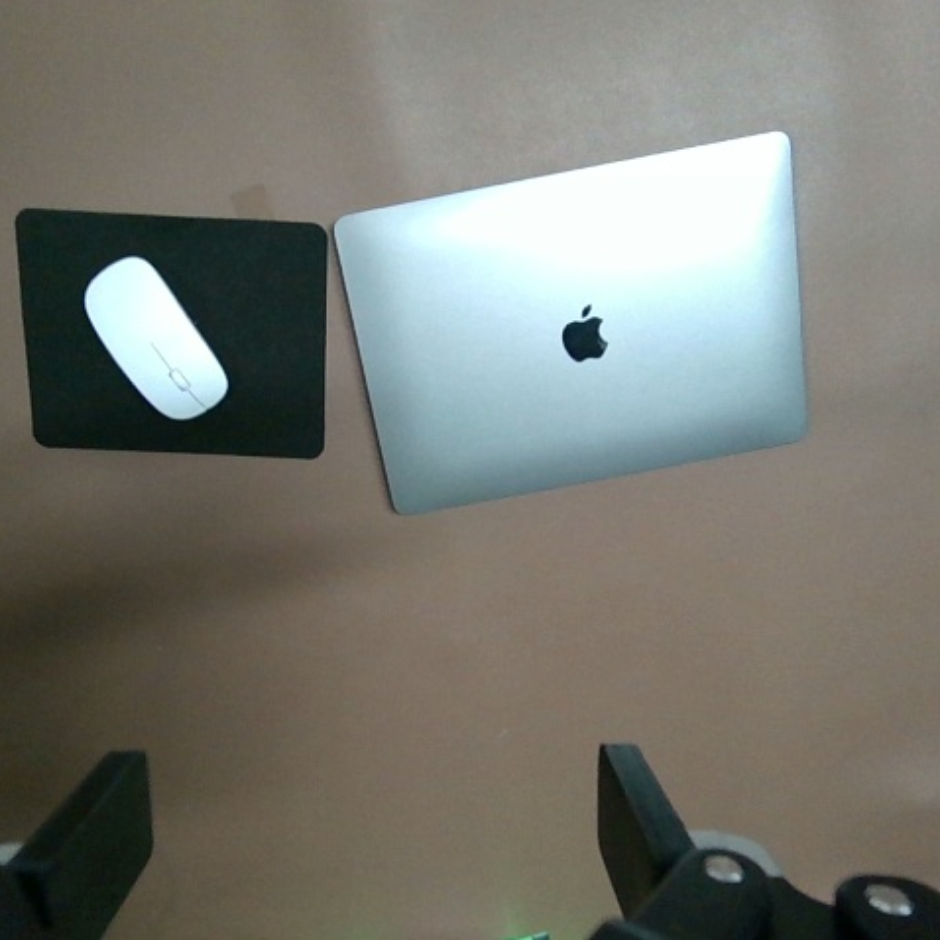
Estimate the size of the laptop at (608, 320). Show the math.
Real span ~ 30.3 cm
Opposite edges: (362, 369), (796, 284)
Span in pixels = sqrt((796 - 362)**2 + (369 - 284)**2) = 442 px
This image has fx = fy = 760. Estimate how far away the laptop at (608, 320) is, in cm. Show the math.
Distance from the camera = focal length * real span / span in pixels = 760 * 30.3 / 442 = 52.1 cm
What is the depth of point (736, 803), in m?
0.636
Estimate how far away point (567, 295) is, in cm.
51.7
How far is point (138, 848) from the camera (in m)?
0.144
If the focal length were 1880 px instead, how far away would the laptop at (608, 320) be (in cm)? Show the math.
Distance from the camera = focal length * real span / span in pixels = 1880 * 30.3 / 442 = 128.9 cm
